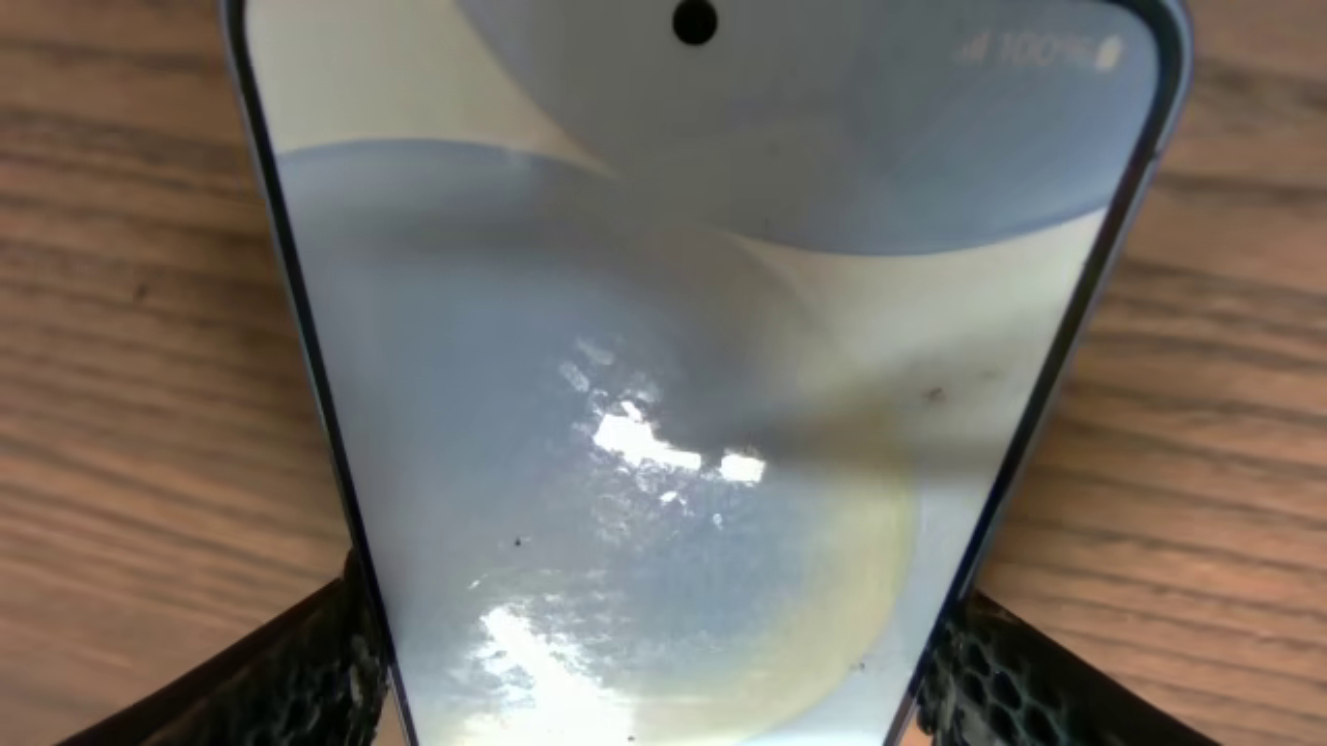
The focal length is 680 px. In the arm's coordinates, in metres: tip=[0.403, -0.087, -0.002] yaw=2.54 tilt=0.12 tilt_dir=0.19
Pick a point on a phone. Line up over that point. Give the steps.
Phone: pixel (697, 237)
Spot straight below the gripper: (658, 612)
Offset right in the image ≈ 0.004 m
Offset up in the image ≈ 0.056 m
Image right, in the arm's axes = (cos(yaw), sin(yaw)) = (cos(2.54), sin(2.54)) = (-0.824, 0.566)
Image up, in the arm's axes = (-sin(yaw), cos(yaw)) = (-0.566, -0.824)
Move = offset right · image right + offset up · image up = 0.004 · (-0.824, 0.566) + 0.056 · (-0.566, -0.824) = (-0.035, -0.044) m
New position = tip + move = (0.403, -0.087) + (-0.035, -0.044) = (0.368, -0.131) m
Distance to move = √((-0.035)² + (-0.044)²) = 0.056 m
Lined up before the move (within 0.02 m)? 0.056 ≥ 0.02, so no
